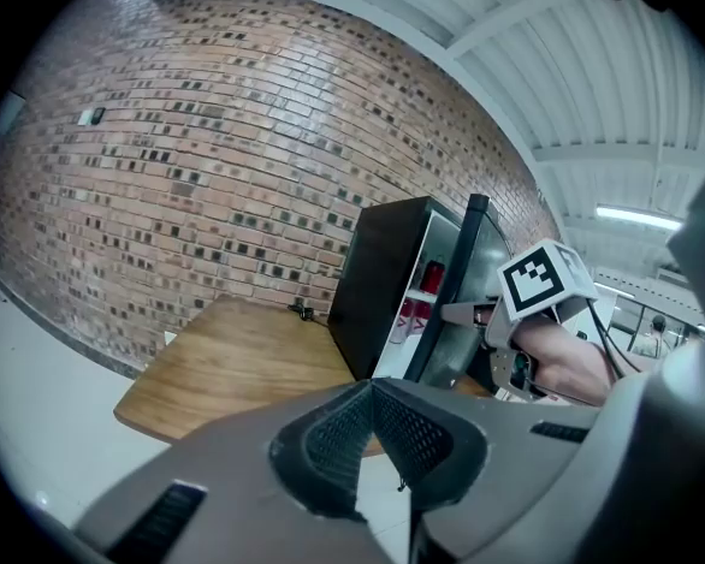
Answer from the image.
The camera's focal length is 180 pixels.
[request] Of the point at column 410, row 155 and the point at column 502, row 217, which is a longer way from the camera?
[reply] the point at column 502, row 217
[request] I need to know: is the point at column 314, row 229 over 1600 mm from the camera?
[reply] no
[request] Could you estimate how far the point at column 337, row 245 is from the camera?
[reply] 866 mm
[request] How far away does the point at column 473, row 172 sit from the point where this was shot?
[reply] 993 mm
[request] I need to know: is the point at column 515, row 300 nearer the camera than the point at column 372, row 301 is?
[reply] yes
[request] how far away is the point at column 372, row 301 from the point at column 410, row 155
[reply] 870 mm
